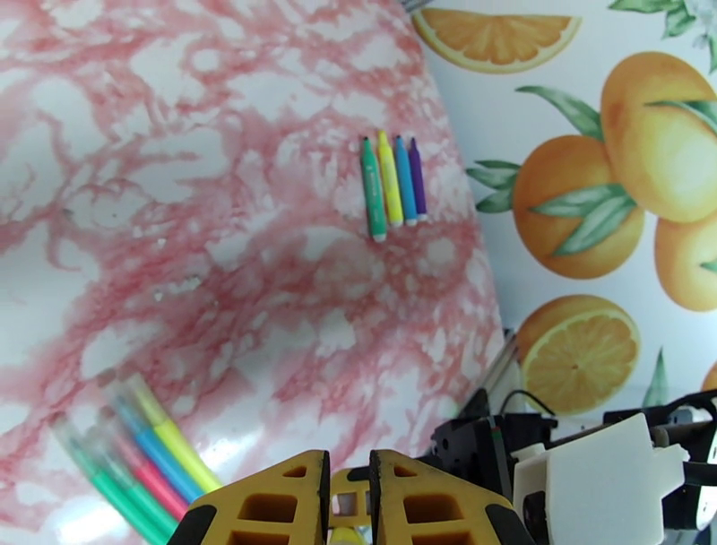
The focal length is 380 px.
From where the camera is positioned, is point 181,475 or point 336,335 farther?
point 336,335

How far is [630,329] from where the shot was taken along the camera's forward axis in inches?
22.40

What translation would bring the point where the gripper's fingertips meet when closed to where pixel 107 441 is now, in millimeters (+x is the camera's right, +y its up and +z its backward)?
(-156, -56, -95)

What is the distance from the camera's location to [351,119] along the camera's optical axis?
41.3 cm

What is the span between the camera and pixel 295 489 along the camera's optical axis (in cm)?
6.9

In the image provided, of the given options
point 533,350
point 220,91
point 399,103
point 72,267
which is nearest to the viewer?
point 72,267

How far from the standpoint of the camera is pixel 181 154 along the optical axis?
255 mm

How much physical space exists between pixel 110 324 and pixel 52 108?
0.157 metres

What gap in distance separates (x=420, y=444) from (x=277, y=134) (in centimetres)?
38.6

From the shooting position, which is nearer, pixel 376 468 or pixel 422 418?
pixel 376 468

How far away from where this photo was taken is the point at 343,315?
36.3 centimetres

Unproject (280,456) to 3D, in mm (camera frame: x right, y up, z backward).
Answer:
(-58, -147, -285)

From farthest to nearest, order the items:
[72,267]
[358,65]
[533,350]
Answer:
[533,350] → [358,65] → [72,267]

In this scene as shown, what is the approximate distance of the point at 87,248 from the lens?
19.6 cm

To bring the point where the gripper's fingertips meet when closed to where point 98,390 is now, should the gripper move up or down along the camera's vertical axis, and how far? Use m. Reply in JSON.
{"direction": "down", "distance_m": 0.022}

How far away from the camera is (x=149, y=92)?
23.3cm

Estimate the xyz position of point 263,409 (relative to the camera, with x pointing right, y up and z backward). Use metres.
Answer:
(-0.068, -0.103, -0.281)

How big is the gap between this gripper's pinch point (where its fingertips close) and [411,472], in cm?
1.9

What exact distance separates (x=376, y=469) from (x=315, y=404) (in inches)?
10.10

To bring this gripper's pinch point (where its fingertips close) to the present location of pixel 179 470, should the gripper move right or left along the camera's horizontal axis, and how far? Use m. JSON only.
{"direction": "left", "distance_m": 0.116}

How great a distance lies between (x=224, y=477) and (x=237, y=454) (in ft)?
0.072

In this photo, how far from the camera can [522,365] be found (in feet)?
2.424

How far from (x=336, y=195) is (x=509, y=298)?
1.626 feet

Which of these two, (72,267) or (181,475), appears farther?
(181,475)

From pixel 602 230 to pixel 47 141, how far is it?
0.760 meters

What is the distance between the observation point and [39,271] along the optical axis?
169 millimetres

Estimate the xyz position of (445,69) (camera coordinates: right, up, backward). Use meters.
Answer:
(0.189, 0.411, -0.653)
